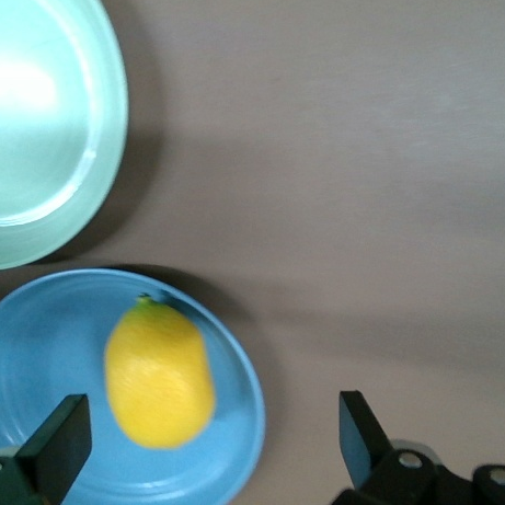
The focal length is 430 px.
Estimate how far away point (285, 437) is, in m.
0.299
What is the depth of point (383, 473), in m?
0.100
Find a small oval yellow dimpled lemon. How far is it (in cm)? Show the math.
Location: (161, 398)
Edge pixels: (140, 296), (172, 447)
Size in the image = √((172 - 140)² + (447 - 296)²) = 154 px
True size ≈ 8.9 cm
Depth = focal length · true size / size in the image = 430 · 8.9 / 154 = 24.9 cm
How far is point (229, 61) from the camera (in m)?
0.237
